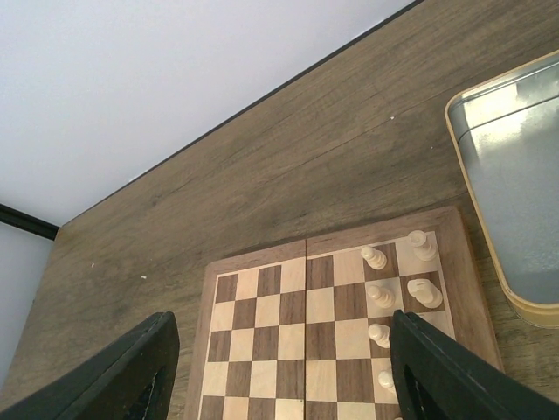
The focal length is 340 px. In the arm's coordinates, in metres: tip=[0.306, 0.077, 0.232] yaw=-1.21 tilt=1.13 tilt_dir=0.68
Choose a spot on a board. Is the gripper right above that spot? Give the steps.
Board: pixel (288, 352)
Where the gripper would land: (452, 399)
Error right in the image ~ -0.123 m
Error up in the image ~ 0.041 m
Image right, in the arm's axes = (cos(yaw), sin(yaw)) = (cos(-1.21), sin(-1.21)) = (0.353, -0.936)
Image up, in the arm's axes = (-sin(yaw), cos(yaw)) = (0.936, 0.353)
Move = error right * image right + error up * image up = -0.123 * (0.353, -0.936) + 0.041 * (0.936, 0.353) = (-0.005, 0.130) m
Target = tip + move = (0.306, 0.077) + (-0.005, 0.130) = (0.301, 0.207) m
Distance to move = sqrt((-0.005)**2 + 0.130**2) = 0.130 m
Lined up (within 0.02 m)? 0.130 >= 0.02, so no
